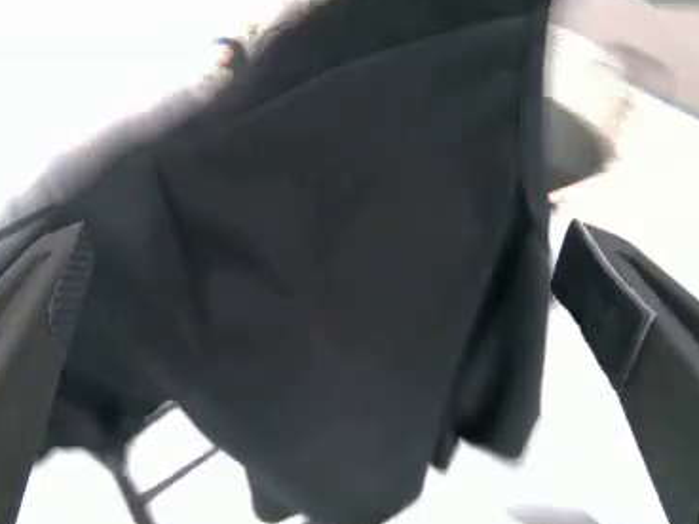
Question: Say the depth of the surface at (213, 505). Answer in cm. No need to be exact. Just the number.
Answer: 116

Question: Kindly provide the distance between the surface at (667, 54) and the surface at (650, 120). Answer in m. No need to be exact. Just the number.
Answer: 0.18

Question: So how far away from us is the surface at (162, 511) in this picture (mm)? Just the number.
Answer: 1154

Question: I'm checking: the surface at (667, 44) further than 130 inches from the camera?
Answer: no

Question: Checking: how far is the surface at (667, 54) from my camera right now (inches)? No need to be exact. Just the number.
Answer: 66

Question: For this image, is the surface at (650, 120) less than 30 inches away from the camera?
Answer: no

